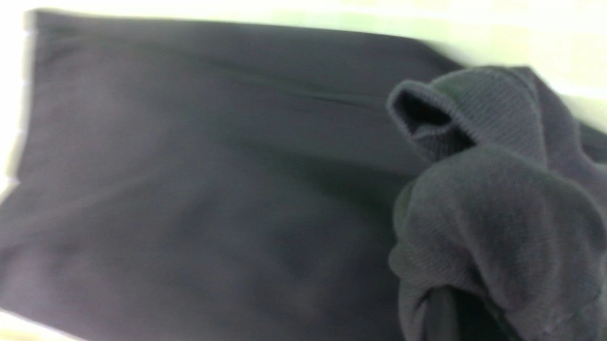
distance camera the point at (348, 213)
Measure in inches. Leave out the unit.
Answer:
12.5
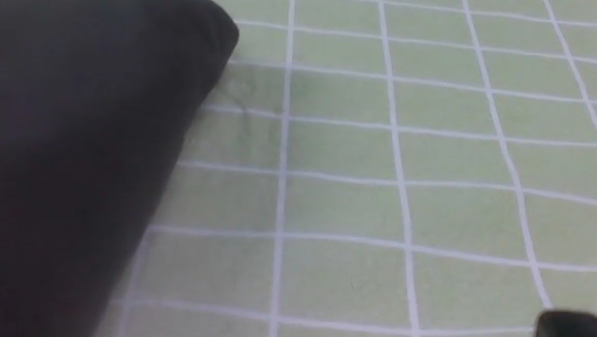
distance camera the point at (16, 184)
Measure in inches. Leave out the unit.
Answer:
11.6
